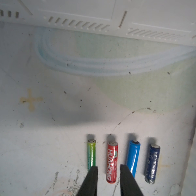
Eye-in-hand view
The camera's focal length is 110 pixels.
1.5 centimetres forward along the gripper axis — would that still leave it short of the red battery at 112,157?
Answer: Yes
